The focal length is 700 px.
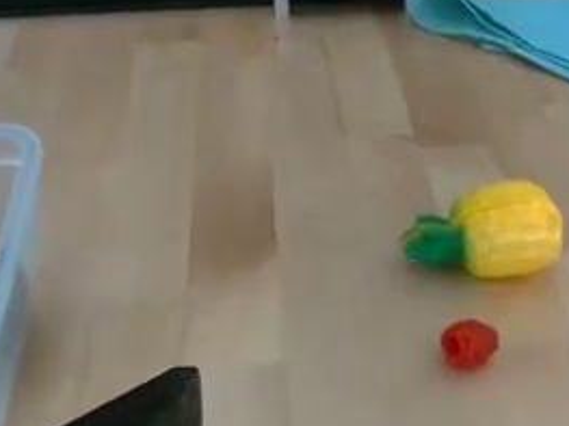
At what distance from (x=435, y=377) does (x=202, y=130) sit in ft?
0.76

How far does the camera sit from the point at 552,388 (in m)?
0.30

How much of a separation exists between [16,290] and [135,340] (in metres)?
0.06

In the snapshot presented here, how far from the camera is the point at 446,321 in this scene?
333mm

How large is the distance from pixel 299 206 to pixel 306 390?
0.408ft

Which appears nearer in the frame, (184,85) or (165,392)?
(165,392)

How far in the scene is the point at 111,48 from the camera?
54.4 centimetres

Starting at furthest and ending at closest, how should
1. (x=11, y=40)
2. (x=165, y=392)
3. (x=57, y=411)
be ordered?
(x=11, y=40) → (x=57, y=411) → (x=165, y=392)

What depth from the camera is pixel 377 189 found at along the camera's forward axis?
1.343 ft

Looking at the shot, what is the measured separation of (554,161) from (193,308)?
0.24 metres

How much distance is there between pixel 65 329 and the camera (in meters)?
0.34

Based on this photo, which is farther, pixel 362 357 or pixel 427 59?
pixel 427 59

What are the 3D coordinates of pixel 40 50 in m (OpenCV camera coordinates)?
(-0.178, -0.118, 0.544)

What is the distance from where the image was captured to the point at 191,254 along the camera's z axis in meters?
0.38

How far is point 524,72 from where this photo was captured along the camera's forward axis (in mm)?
500

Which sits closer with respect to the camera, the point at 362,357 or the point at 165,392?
the point at 165,392

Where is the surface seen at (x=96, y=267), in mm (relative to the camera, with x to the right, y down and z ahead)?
(-97, 29, 371)

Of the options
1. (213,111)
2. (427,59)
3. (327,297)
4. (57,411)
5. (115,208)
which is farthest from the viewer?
(427,59)

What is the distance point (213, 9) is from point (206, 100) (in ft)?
0.43

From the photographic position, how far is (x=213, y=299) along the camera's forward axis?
35.1 centimetres

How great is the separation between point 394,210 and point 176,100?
17.9 centimetres

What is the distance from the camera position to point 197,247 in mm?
379

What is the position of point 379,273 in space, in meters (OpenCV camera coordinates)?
(0.050, 0.032, 0.359)
